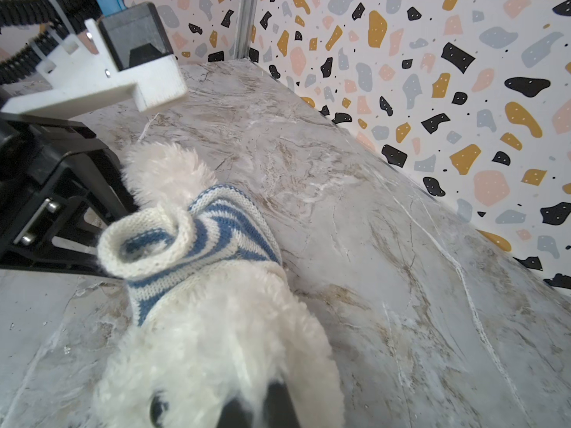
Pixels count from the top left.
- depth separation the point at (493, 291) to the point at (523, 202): 65 millimetres
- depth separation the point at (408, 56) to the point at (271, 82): 156 millimetres
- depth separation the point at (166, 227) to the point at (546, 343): 282 millimetres
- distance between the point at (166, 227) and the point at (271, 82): 658 millimetres
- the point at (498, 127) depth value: 486 millimetres
